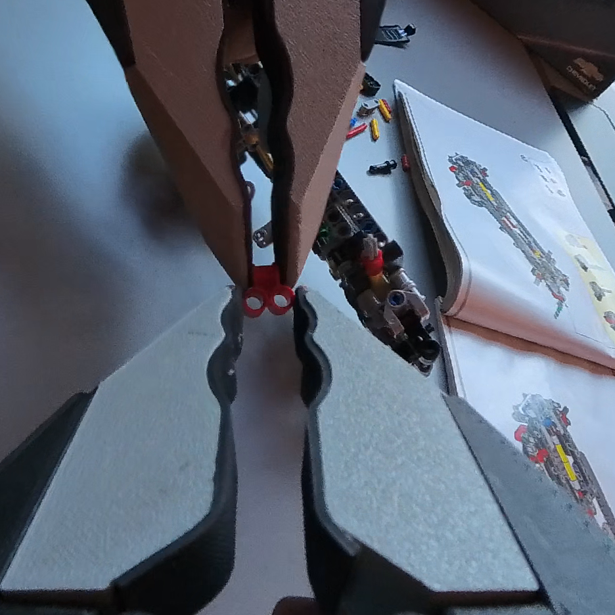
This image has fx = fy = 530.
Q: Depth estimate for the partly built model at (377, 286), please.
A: 0.252 m.
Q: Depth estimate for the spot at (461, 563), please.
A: 0.067 m.
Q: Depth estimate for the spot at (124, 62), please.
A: 0.132 m.
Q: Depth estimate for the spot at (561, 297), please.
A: 0.388 m.
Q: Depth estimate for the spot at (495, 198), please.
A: 0.450 m.
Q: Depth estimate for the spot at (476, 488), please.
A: 0.078 m.
